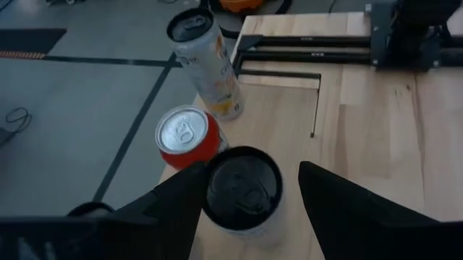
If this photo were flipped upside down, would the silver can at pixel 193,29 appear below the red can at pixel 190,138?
yes
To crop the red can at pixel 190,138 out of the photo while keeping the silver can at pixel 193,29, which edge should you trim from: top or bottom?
bottom
